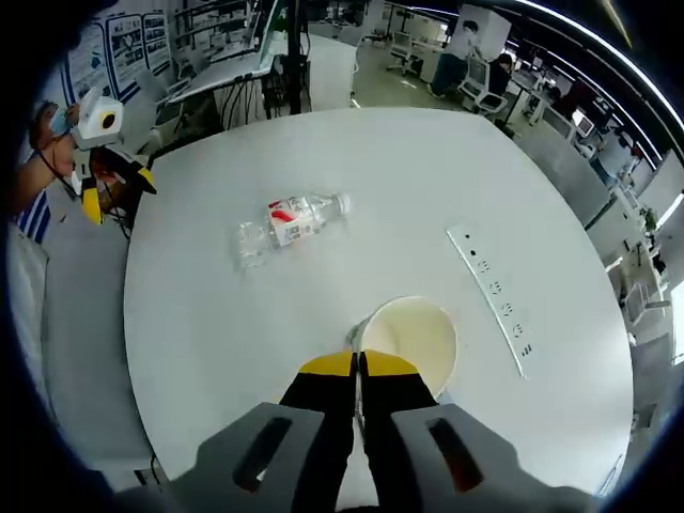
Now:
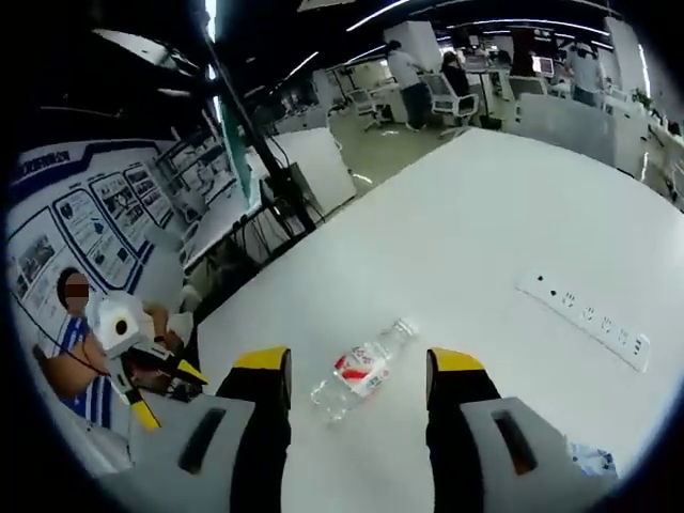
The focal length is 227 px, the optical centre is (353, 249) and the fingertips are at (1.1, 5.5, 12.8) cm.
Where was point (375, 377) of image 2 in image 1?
[297, 227]
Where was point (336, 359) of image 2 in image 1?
[272, 201]
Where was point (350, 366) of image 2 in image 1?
[281, 208]
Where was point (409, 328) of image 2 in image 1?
[343, 206]
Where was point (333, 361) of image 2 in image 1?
[269, 202]
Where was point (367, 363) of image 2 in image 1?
[296, 211]
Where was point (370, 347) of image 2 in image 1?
[305, 202]
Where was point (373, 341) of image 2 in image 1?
[309, 200]
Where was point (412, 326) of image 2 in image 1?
[346, 205]
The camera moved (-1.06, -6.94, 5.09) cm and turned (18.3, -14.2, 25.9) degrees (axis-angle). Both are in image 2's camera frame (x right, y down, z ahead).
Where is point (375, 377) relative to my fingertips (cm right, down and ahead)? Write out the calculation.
Same point in image 1: (297, 227)
Lens distortion: too large to triangulate
Depth by eye ≈ 22.8 cm
Right of the camera ≈ 2.6 cm
Down from the camera ≈ 14.7 cm
Offset = (right, down, depth) − fingertips = (2.6, 14.7, 22.8) − (1.1, 5.5, 12.8) = (1.5, 9.2, 10.0) cm
Between the fingers? no
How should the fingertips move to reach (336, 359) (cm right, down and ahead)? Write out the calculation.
Same point in image 1: (272, 201)
Lens distortion: too large to triangulate
Depth by eye ≈ 30.6 cm
Right of the camera ≈ -2.5 cm
Down from the camera ≈ 16.4 cm
Offset = (right, down, depth) − fingertips = (-2.5, 16.4, 30.6) − (1.1, 5.5, 12.8) = (-3.6, 10.9, 17.8) cm
Between the fingers? no
